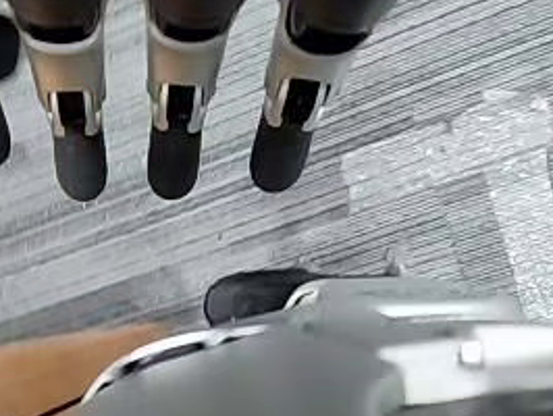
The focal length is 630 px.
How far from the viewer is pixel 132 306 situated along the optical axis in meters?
0.649

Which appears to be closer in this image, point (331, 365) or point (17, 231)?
point (331, 365)

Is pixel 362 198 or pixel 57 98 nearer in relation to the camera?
pixel 57 98

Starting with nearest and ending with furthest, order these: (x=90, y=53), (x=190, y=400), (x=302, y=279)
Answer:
1. (x=190, y=400)
2. (x=90, y=53)
3. (x=302, y=279)

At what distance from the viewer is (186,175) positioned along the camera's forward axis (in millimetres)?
191

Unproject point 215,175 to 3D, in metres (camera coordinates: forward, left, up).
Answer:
(0.660, 0.063, 0.033)

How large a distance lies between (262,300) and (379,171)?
0.548 ft

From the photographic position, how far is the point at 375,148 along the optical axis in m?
0.662

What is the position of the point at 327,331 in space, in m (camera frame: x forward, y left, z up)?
(0.146, -0.012, -0.028)

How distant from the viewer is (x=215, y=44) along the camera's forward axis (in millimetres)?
153

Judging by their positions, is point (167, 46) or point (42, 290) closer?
point (167, 46)

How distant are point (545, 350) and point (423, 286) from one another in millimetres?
477

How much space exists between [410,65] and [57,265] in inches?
15.64

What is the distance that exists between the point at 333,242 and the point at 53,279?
0.971 ft

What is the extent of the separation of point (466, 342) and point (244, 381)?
5.9 centimetres

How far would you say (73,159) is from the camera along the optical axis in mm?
173

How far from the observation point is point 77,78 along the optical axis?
0.149 metres

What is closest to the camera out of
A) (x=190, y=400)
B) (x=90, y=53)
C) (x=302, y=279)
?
(x=190, y=400)

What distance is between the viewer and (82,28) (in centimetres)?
13.4

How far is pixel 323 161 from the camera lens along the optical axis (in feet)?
2.167

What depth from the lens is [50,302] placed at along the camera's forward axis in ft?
2.135

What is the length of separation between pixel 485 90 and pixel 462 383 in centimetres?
56.9

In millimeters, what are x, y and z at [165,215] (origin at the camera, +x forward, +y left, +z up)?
(657, 114, -6)
